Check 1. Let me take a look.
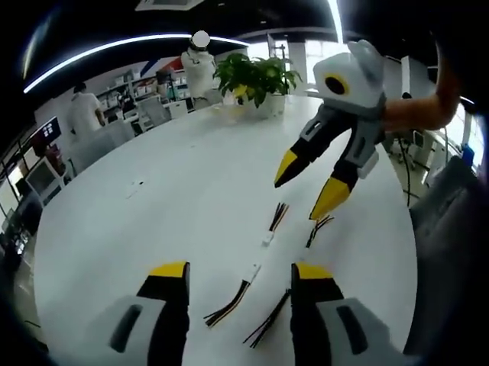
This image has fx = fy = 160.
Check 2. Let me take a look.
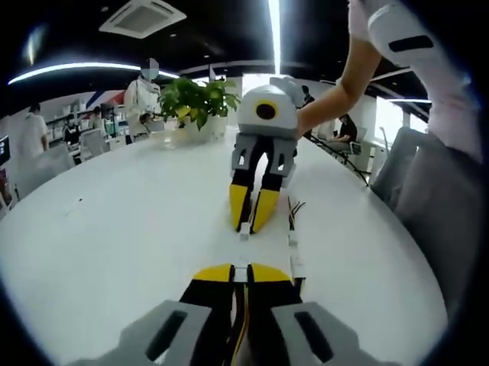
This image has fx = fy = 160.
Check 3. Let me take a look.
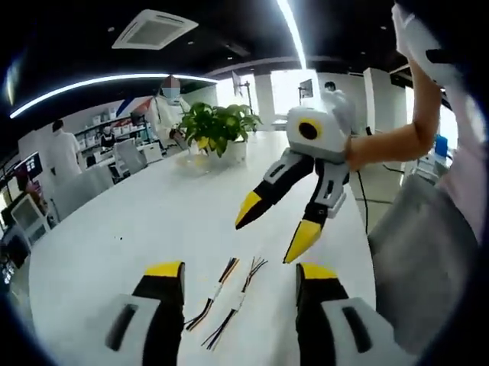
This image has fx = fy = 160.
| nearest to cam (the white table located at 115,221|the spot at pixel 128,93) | The white table located at 115,221. |
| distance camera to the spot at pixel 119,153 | 197.6 cm. |
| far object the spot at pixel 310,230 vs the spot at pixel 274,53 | The spot at pixel 274,53. |
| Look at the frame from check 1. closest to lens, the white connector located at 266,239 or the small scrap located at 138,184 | The white connector. |
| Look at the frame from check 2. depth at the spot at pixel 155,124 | 111.3 cm. |
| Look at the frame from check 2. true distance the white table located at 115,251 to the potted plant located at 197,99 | 61.4 cm. |
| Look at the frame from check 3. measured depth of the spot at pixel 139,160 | 192.1 cm. |
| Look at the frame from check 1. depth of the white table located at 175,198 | 29.1 cm. |
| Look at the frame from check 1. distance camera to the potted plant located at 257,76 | 52.0 cm. |
